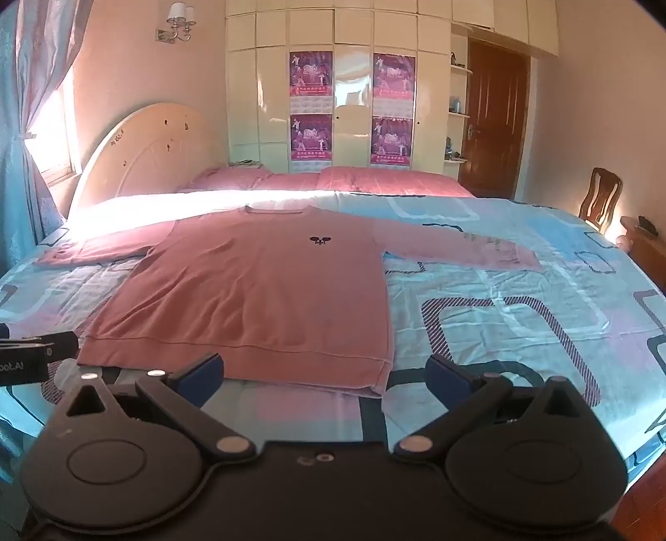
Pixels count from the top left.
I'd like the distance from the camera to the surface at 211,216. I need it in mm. 752 mm
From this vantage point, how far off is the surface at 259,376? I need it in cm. 34.3 cm
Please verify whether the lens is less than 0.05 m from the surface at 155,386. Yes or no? no
